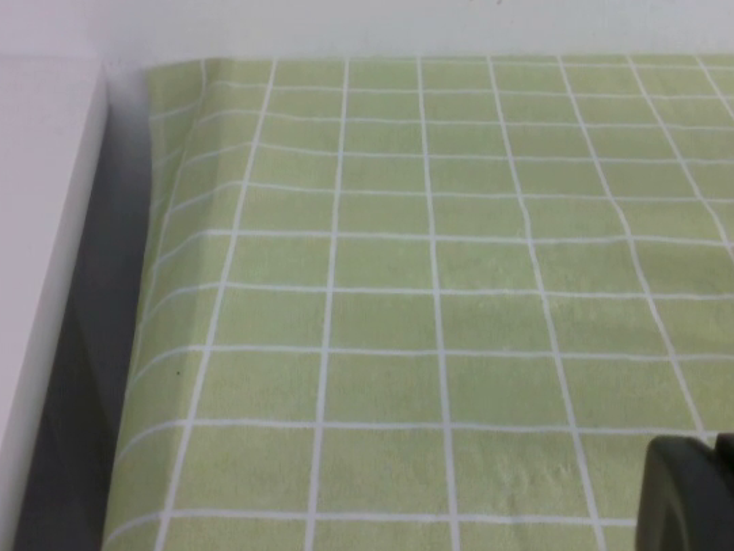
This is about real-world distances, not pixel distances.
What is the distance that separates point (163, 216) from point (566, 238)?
0.21 m

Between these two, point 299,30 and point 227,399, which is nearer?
point 227,399

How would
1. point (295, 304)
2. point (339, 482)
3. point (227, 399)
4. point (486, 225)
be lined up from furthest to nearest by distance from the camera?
point (486, 225), point (295, 304), point (227, 399), point (339, 482)

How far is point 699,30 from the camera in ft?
1.90

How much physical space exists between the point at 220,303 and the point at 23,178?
6.31 inches

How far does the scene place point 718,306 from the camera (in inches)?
14.54

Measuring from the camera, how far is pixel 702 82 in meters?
0.56

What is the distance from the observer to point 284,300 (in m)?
0.37

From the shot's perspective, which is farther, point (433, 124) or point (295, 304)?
point (433, 124)

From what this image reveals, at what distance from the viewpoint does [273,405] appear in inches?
12.57

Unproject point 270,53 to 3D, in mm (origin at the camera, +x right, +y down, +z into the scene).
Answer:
(-66, -153, 571)

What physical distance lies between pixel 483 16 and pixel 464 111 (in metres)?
0.09

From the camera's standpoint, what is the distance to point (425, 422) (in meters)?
0.31

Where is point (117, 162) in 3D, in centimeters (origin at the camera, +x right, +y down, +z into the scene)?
(-18.4, -8.3, 61.3)

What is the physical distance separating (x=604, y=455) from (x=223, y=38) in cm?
39.2

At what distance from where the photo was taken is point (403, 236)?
0.41 meters

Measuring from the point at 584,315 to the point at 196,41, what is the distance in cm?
34.1

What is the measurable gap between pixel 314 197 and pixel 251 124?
0.292ft

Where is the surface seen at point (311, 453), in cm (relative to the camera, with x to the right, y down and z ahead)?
(-2.0, 6.6, 30.1)

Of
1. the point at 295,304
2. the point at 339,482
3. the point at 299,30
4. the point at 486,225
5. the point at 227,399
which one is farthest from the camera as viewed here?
the point at 299,30

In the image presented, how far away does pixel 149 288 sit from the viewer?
0.40 m

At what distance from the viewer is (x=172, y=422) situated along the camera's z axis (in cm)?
31.3

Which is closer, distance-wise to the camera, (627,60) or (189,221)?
(189,221)
